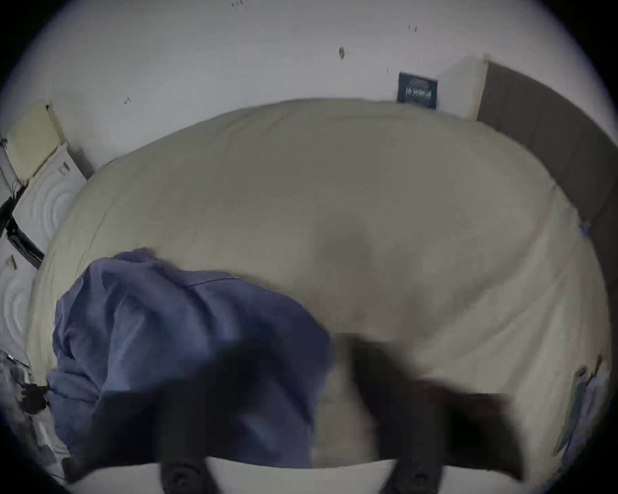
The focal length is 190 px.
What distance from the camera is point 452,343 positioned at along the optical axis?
4.42 inches

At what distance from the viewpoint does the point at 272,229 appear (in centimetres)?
19.2

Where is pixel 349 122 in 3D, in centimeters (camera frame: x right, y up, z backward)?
(8.9, 27.5, -36.3)

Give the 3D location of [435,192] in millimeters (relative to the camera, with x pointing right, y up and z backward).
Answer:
(161, 70, -208)

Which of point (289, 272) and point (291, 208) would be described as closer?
point (289, 272)

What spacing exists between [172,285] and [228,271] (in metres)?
0.056

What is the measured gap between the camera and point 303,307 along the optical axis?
0.473 feet

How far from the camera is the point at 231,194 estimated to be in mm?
235

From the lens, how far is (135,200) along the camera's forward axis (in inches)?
10.83

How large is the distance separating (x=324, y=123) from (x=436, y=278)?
375mm

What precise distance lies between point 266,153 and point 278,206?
0.144 metres

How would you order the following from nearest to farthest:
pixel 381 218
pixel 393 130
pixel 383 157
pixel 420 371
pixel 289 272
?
pixel 420 371
pixel 289 272
pixel 381 218
pixel 383 157
pixel 393 130

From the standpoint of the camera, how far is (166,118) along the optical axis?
1.940 feet

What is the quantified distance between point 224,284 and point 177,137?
0.665 metres

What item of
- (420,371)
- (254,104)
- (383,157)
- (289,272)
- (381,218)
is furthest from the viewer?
(254,104)

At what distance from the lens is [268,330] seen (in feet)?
0.333

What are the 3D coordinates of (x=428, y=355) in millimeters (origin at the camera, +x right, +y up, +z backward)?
(90, -80, -111)

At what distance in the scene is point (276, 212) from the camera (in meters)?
0.207

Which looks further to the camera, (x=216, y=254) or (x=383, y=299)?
(x=216, y=254)

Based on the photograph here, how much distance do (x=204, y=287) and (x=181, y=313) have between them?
0.083ft

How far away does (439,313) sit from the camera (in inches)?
5.04

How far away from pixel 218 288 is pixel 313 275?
7.6 centimetres
